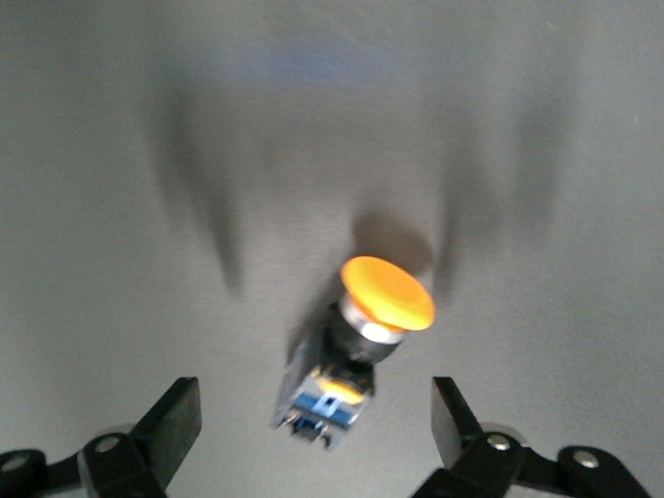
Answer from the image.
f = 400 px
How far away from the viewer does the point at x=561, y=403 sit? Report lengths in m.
0.196
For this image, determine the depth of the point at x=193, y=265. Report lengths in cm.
17.7
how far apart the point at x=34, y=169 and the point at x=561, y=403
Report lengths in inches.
10.3
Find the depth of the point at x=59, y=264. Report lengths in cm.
18.0
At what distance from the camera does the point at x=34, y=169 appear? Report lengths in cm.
16.4
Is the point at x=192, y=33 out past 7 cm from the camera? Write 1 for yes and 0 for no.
1
